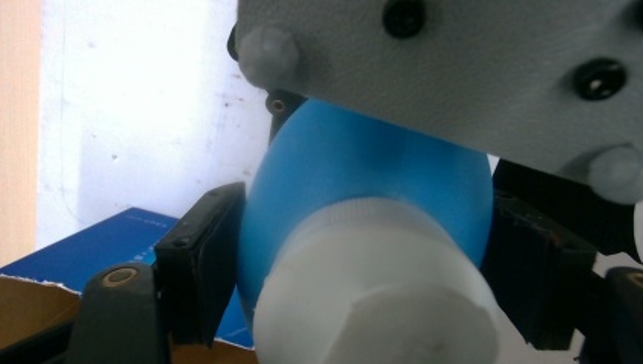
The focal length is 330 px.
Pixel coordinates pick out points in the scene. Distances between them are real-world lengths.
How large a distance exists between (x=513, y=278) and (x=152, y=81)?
14.90 inches

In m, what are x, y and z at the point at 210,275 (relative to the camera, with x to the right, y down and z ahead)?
(-0.027, 0.022, 0.078)

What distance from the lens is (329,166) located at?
0.078m

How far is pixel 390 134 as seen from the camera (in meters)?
0.077

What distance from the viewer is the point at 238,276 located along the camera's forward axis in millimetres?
92

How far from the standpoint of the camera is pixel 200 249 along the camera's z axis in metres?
0.074

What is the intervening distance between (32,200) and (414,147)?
516 millimetres

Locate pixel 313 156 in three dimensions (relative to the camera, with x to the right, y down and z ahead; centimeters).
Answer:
(-0.2, -0.6, 8.0)

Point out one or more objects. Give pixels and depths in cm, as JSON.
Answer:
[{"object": "white cap", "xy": [372, 302], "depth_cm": 4.8}]

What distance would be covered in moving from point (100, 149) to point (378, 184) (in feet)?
1.330

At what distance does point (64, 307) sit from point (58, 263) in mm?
85

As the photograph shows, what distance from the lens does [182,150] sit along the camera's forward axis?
14.55 inches

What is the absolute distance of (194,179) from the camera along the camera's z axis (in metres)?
0.377

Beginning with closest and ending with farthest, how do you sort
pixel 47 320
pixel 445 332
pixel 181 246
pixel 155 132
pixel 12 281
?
1. pixel 445 332
2. pixel 181 246
3. pixel 12 281
4. pixel 47 320
5. pixel 155 132

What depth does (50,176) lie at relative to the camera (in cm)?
39.0

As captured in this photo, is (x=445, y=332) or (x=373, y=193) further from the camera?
(x=373, y=193)

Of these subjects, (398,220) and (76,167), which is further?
(76,167)

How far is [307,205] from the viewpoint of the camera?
76 millimetres
